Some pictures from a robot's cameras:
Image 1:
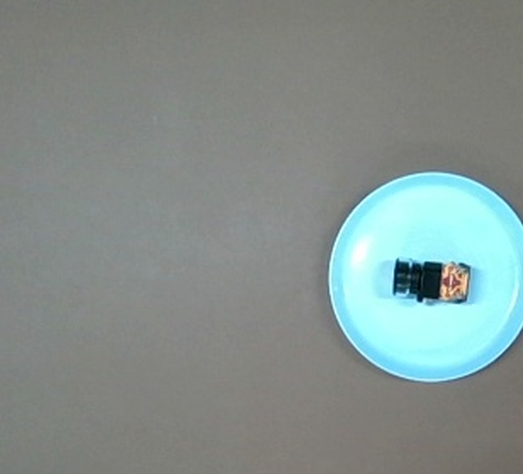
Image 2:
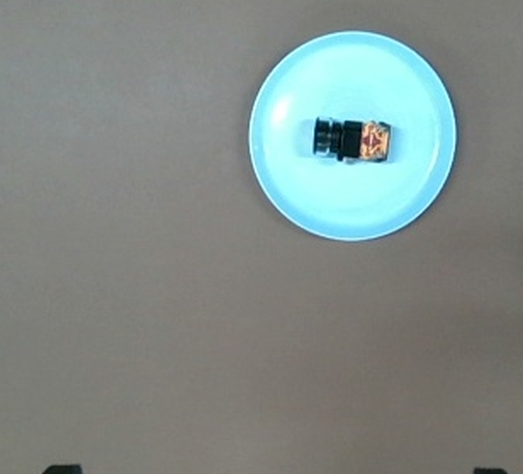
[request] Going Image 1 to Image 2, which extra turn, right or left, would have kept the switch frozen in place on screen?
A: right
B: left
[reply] B
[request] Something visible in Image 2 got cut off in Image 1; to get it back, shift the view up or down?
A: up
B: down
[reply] B
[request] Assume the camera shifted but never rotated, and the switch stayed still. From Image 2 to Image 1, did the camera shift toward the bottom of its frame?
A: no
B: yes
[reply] A
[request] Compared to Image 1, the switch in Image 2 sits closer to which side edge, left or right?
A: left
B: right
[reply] A
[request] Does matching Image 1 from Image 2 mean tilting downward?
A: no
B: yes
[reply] A
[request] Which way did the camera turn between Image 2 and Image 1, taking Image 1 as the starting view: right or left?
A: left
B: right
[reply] B
